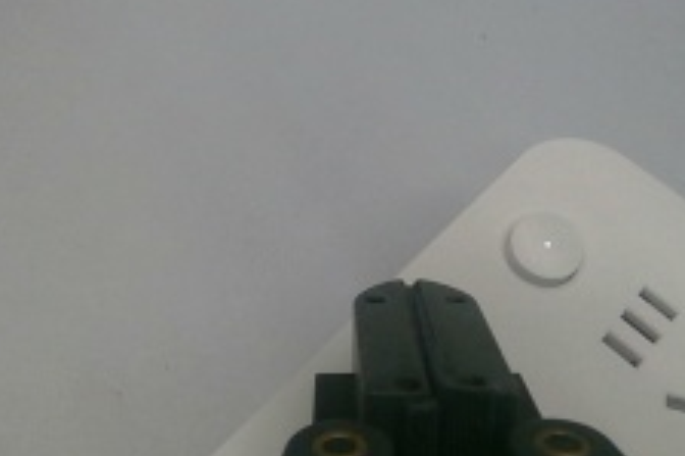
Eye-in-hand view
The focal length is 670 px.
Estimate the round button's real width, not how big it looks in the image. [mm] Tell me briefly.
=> roughly 14 mm
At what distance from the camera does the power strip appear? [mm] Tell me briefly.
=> 122 mm.
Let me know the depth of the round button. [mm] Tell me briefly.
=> The round button sits about 126 mm away.
